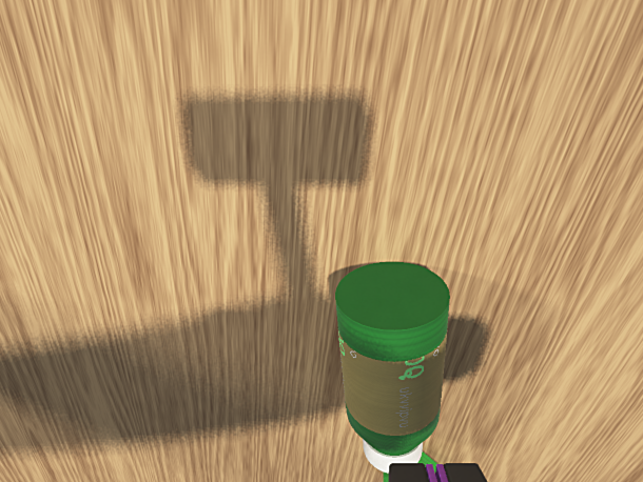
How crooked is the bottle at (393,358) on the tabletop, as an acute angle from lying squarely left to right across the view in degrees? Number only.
85
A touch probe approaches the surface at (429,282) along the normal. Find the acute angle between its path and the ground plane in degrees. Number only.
0
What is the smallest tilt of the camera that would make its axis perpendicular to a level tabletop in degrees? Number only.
31
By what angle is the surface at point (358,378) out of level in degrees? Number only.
37
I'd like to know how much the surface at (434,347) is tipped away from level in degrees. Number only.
46
